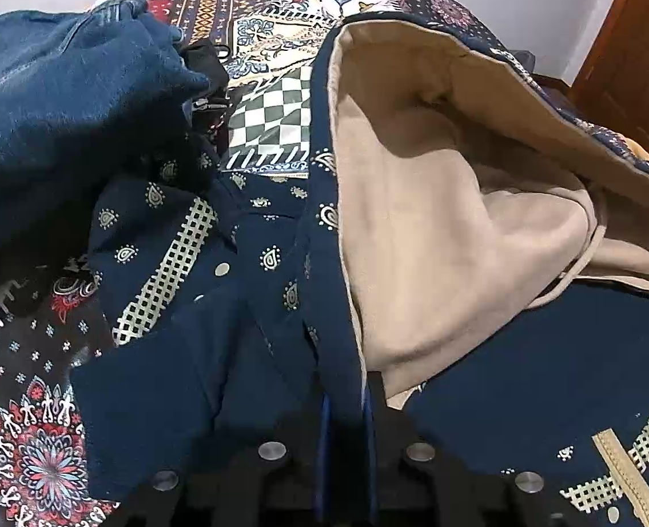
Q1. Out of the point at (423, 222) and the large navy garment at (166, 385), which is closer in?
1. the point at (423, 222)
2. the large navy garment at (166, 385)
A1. 2.

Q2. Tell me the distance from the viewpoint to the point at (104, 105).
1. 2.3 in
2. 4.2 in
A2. 2.

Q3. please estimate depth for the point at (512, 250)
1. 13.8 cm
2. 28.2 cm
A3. 1.

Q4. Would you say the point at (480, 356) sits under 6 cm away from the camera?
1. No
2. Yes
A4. 1.

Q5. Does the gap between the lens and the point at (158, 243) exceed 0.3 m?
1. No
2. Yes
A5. 1.

